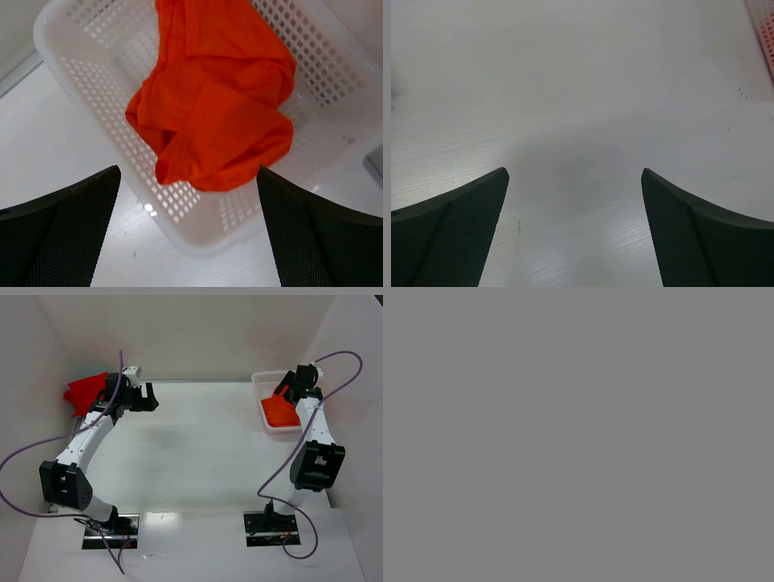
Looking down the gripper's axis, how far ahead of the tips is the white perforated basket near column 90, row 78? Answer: About 0.170 m
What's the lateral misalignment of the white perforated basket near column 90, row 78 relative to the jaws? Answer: 0.131 m to the left
